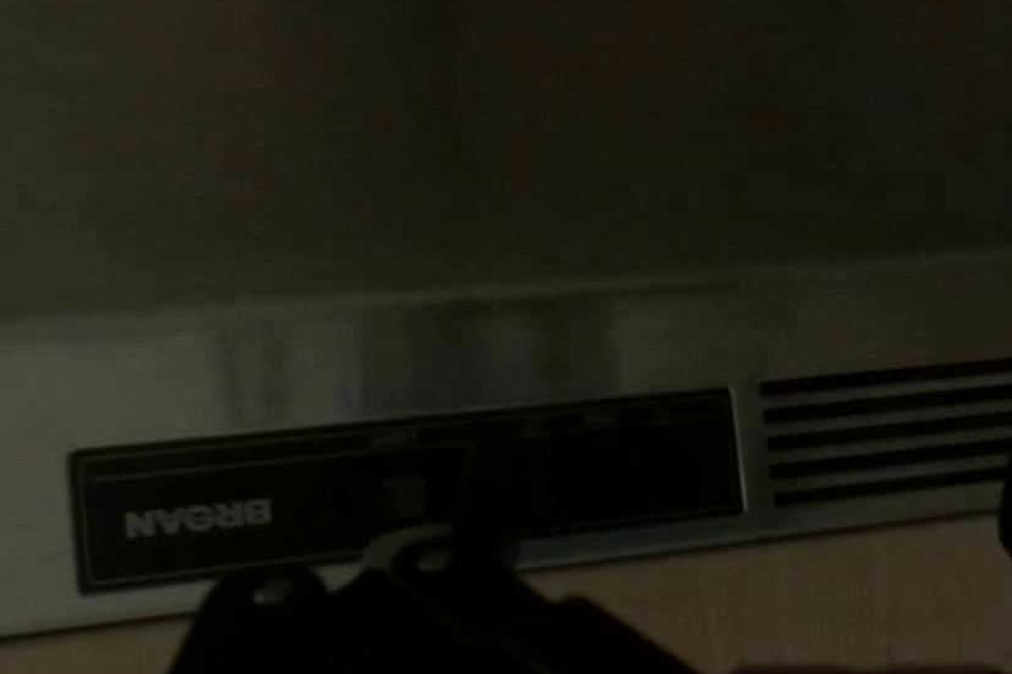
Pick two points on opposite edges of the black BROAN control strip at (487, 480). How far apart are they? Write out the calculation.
Real size ~ 14.4 cm
Edges: (74, 522), (736, 456)
Size in the image = sqrt((736 - 74)**2 + (522 - 456)**2) = 665 px
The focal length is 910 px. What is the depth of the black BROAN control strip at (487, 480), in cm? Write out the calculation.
Depth = focal length * real size / size in the image = 910 * 14.4 / 665 = 19.7 cm
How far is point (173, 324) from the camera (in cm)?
19.1
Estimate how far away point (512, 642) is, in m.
0.091
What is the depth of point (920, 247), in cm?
21.6
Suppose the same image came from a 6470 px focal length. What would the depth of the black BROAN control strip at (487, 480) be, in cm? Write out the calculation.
Depth = focal length * real size / size in the image = 6470 * 14.4 / 665 = 140.1 cm
